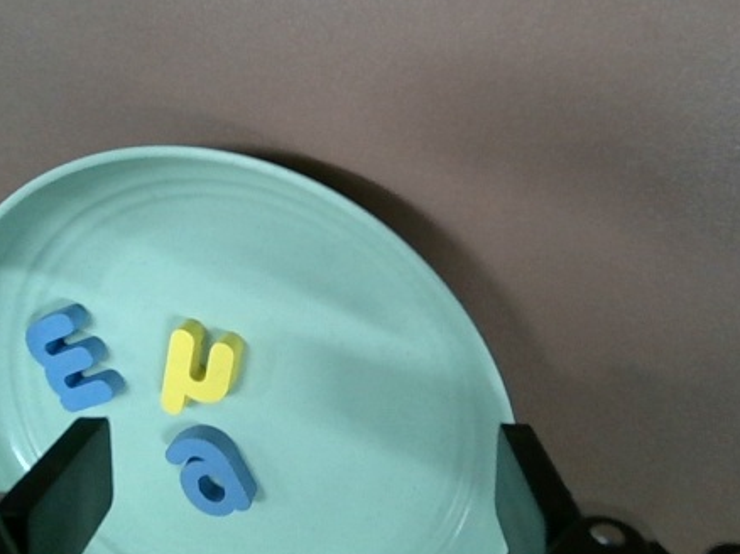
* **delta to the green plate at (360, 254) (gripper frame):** right by 1.5 cm, up by 4.5 cm, forward by 4.0 cm
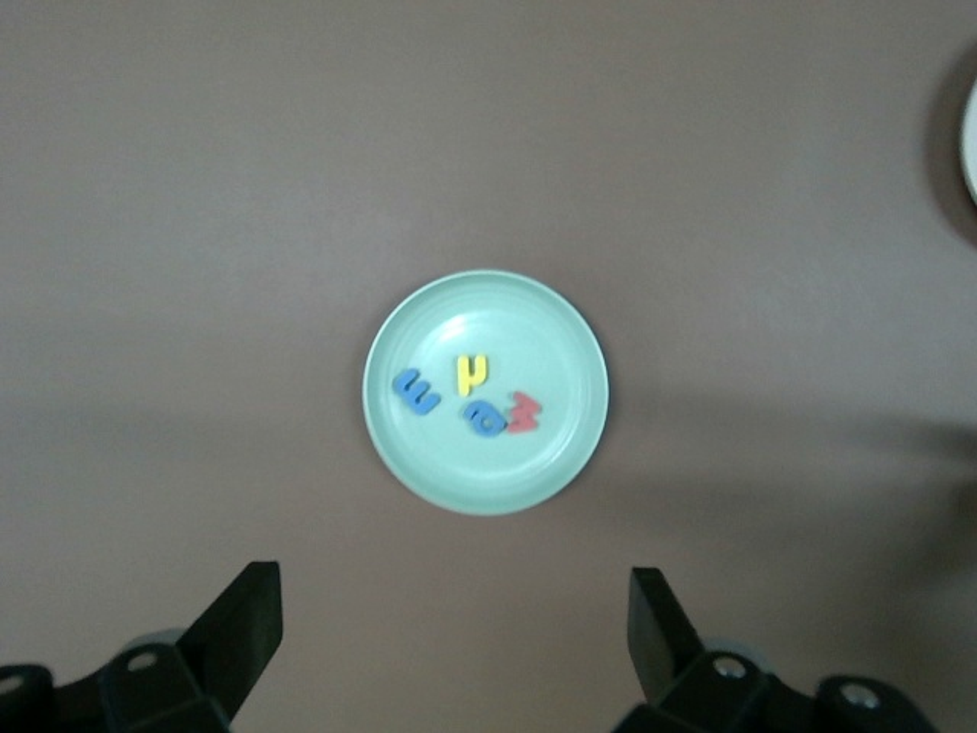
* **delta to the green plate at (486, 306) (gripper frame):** right by 0.4 cm, up by 8.9 cm, forward by 34.2 cm
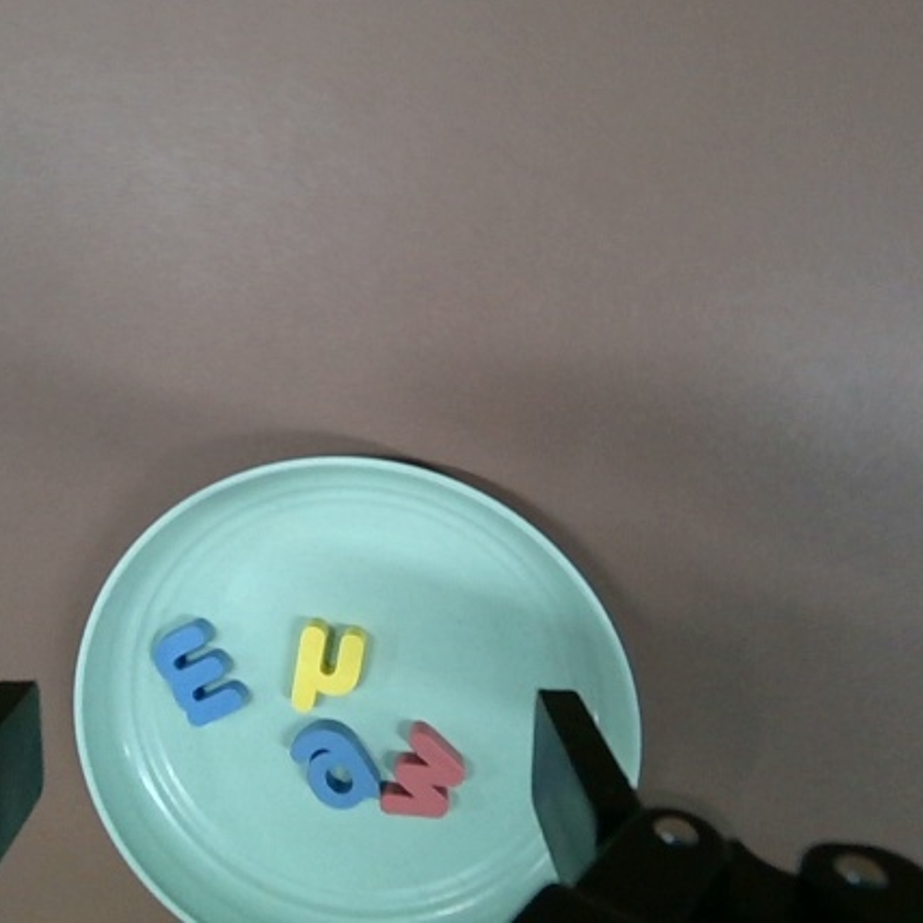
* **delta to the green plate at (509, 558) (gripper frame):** right by 6.9 cm, up by 0.0 cm, forward by 13.0 cm
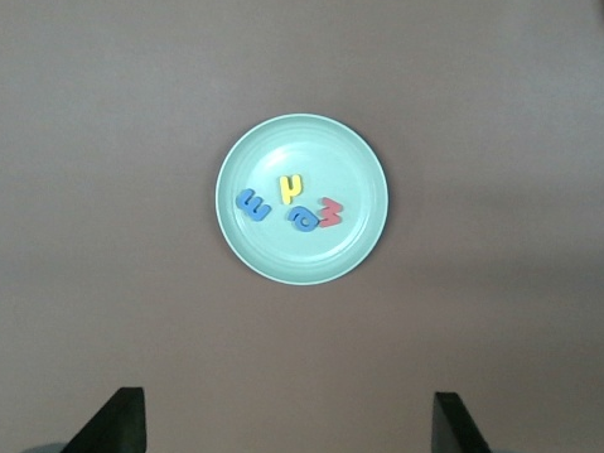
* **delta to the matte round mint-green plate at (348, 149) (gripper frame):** right by 4.2 cm, up by 12.1 cm, forward by 42.0 cm
